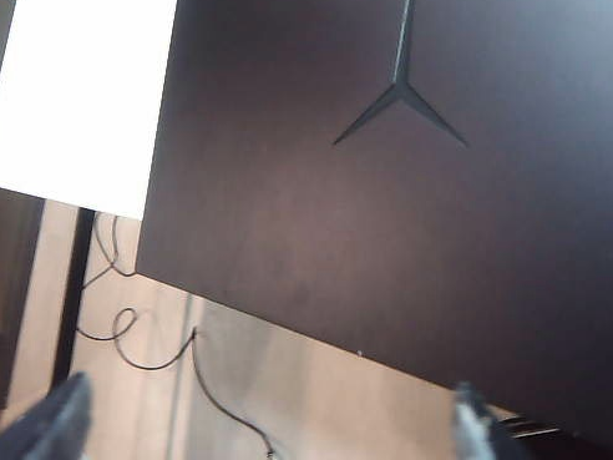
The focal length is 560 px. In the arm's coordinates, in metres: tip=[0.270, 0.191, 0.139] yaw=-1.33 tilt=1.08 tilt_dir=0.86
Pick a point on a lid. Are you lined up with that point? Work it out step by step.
Lid: pixel (516, 111)
Going straight down, the gripper lands at: (542, 358)
Gap right in the picture ~ -0.001 m
Gap up in the picture ~ 0.071 m
Picture right, in the arm's axes = (cos(yaw), sin(yaw)) = (cos(-1.33), sin(-1.33)) = (0.238, -0.971)
Picture up, in the arm's axes = (-sin(yaw), cos(yaw)) = (0.971, 0.238)
Move = gap right * picture right + gap up * picture up = -0.001 * (0.238, -0.971) + 0.071 * (0.971, 0.238) = (0.069, 0.018) m
New position = tip + move = (0.270, 0.191) + (0.069, 0.018) = (0.339, 0.209) m
Distance to move = sqrt(0.069**2 + 0.018**2) = 0.071 m
Lined up (within 0.02 m)? 0.071 >= 0.02, so no
